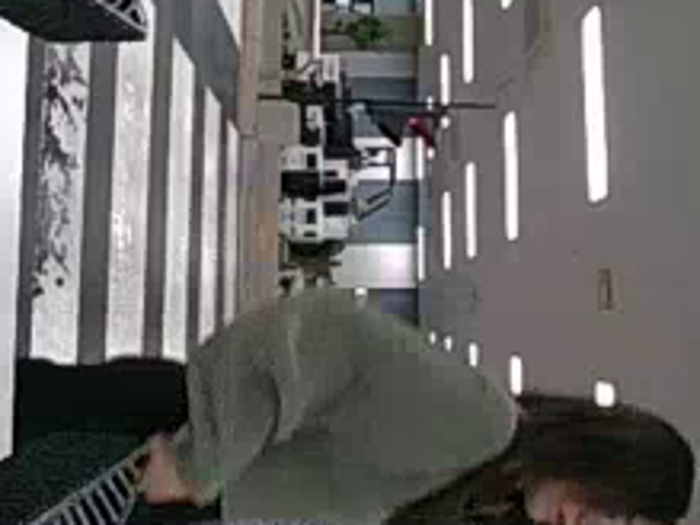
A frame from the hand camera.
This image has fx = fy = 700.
Tell me the distance from the viewpoint to the spot at (535, 49). Tell me briefly. About 5.91m.
Tell me the distance from the viewpoint to the spot at (663, 68). Tell me briefly. About 3.44m.
Tell me the distance from the viewpoint to the spot at (538, 97). Tell me briefly. About 5.82m.
